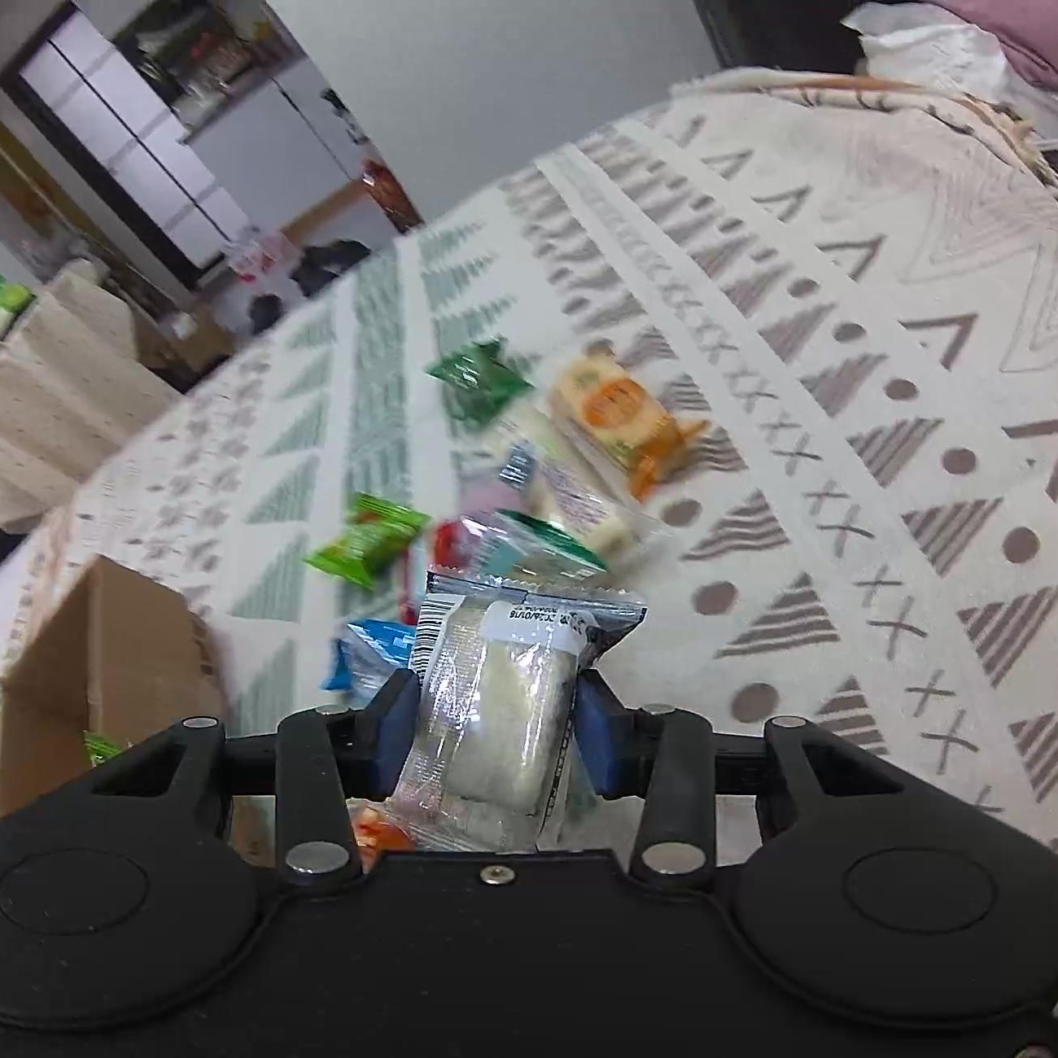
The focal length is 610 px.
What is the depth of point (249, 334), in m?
1.922
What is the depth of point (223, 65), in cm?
189.7
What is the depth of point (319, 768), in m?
0.075
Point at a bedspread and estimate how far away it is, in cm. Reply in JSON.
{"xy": [894, 553], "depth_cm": 18.6}
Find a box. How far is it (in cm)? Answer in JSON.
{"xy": [120, 662], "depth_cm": 24.8}
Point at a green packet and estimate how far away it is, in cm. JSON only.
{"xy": [378, 534], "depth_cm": 30.4}
